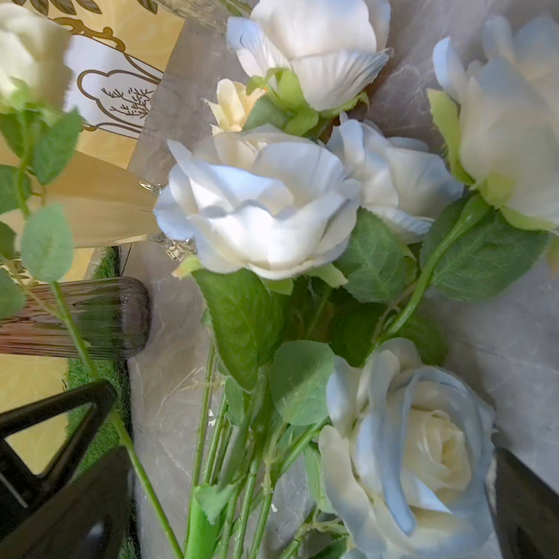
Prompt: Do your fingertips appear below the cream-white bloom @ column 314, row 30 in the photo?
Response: yep

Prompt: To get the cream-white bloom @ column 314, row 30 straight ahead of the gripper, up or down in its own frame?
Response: up

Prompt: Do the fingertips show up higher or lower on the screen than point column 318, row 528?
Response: higher

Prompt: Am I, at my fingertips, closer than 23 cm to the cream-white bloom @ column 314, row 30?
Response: yep

